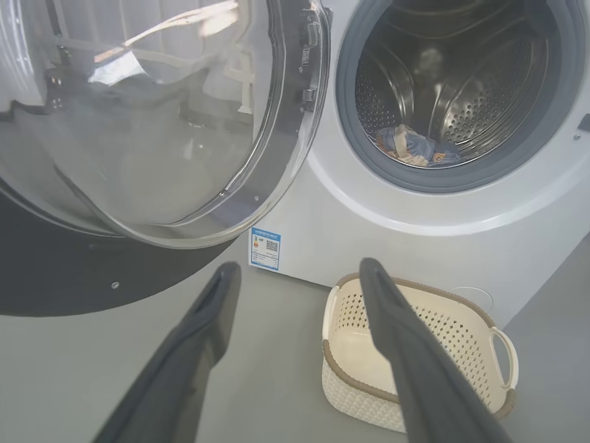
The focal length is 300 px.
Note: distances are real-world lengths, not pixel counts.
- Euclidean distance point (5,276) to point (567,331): 0.92 m
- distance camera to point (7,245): 0.19 m
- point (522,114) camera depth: 0.41 m
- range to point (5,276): 0.20 m
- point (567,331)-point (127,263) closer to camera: point (127,263)
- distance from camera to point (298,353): 0.54 m
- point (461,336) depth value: 0.51 m
